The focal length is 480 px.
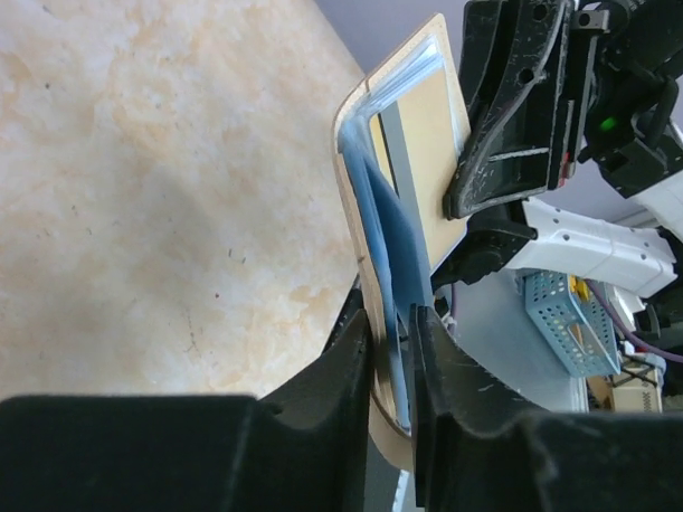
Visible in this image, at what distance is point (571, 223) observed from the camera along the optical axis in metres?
0.45

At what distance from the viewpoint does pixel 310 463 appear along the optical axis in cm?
5.0

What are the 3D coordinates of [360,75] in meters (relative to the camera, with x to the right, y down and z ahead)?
(0.027, -0.245, 0.655)

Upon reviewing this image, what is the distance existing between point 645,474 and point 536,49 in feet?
0.80

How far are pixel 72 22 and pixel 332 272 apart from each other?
268 mm

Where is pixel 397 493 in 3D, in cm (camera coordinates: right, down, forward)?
(4.7, 19.8, 39.9)

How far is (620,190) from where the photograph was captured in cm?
35.5

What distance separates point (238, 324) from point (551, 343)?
64.7cm

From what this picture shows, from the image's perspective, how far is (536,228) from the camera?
435 millimetres

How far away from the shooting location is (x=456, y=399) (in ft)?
0.27

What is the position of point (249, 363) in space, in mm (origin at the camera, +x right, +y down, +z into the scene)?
(-63, 76, 348)

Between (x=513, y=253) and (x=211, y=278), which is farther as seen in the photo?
(x=513, y=253)

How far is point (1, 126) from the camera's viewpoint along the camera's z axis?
0.28m

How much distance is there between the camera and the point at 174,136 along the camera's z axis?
1.224 feet

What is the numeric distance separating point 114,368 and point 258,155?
0.22 metres

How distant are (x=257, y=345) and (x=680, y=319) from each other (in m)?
0.47

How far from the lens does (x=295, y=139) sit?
0.49 metres

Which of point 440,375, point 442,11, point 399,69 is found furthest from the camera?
point 442,11

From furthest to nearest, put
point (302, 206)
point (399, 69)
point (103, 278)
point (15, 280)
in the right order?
point (302, 206)
point (103, 278)
point (15, 280)
point (399, 69)

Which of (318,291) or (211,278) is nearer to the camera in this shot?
(211,278)

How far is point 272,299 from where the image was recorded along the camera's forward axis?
38.6 centimetres

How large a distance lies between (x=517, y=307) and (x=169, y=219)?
1.980ft
